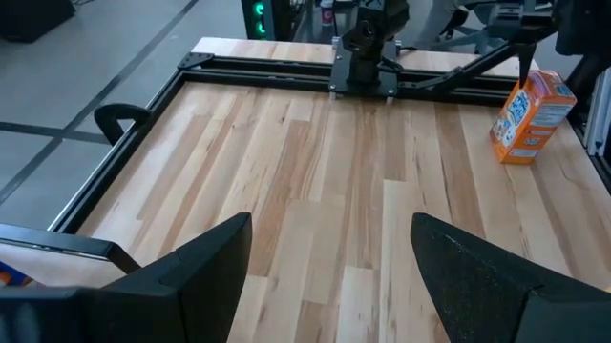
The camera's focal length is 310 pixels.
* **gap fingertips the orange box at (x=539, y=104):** 421 mm
